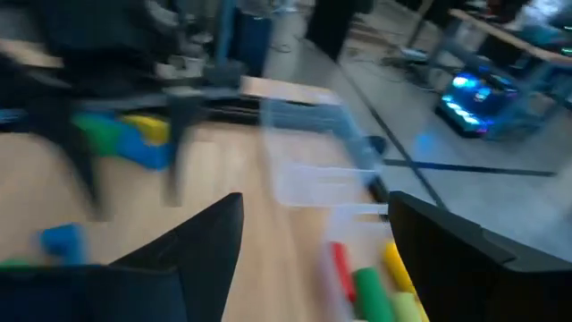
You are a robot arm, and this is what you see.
Suppose the blue block at x=63, y=237 stays put and the green cylinder at x=374, y=305 is blown toward it. Would the green cylinder at x=374, y=305 drift to the right in the photo?
no
Which side of the green cylinder at x=374, y=305, right or left from the camera's view, is farther from the blue block at x=63, y=237 for a hand to reach in?
right
Sorting the blue block at x=63, y=237 and the green cylinder at x=374, y=305 by pixel row counted from the top, largest first, which ends up first in the list: the green cylinder at x=374, y=305 or the blue block at x=63, y=237?
the green cylinder
Which has less clearance from the photo's top edge, the blue block at x=63, y=237 or the green cylinder at x=374, y=305?
the blue block
